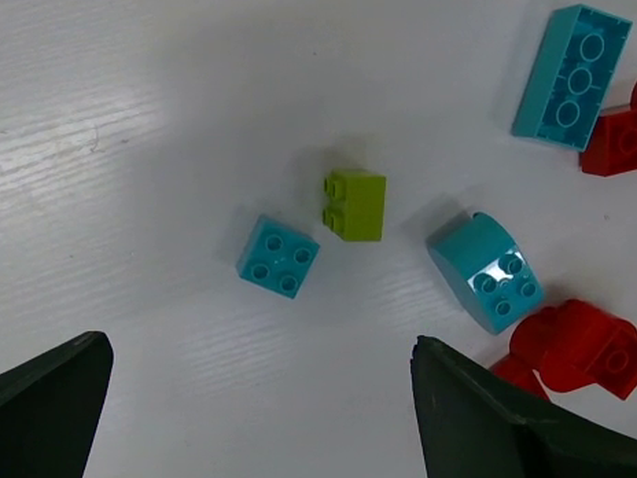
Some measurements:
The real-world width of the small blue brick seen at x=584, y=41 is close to 0.037m.
